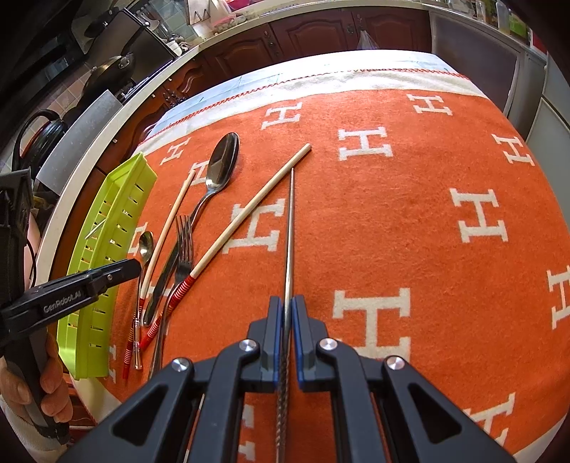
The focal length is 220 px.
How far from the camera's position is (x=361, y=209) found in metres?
0.142

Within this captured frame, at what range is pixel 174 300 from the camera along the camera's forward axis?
6.14 inches

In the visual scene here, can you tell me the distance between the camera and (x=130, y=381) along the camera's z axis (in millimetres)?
141

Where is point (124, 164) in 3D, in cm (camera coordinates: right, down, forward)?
(-24.6, -12.3, 24.8)

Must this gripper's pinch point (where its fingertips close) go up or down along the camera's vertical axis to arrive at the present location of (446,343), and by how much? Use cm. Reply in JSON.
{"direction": "down", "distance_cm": 1.9}

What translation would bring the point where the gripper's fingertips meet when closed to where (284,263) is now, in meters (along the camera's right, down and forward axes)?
(-0.002, -0.025, 0.015)

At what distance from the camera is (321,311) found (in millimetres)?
123

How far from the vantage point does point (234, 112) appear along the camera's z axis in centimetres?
26.7

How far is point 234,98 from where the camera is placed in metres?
0.293

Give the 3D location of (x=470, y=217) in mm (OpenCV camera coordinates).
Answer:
(129, -20, 111)

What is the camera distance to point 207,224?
0.601 feet

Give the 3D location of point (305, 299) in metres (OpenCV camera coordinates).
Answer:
(0.012, 0.033, 0.129)

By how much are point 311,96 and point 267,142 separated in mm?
96

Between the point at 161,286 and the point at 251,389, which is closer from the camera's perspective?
the point at 251,389

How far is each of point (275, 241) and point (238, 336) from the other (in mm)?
70

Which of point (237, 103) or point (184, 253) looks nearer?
point (184, 253)

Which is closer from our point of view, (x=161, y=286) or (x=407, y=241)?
(x=407, y=241)

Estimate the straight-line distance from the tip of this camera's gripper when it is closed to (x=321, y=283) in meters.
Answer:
0.024

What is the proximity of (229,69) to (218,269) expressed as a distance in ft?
3.662

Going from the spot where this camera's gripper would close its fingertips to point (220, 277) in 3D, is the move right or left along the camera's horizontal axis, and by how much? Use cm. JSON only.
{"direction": "left", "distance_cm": 4.9}

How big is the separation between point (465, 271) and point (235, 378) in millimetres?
136

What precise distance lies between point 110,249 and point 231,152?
0.176m

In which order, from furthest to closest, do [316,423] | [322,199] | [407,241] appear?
[322,199]
[407,241]
[316,423]

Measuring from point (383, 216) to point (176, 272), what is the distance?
169 mm

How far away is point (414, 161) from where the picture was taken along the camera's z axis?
0.143 metres

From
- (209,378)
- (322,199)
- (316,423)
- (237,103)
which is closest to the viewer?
(209,378)

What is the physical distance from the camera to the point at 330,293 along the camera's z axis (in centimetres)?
12.6
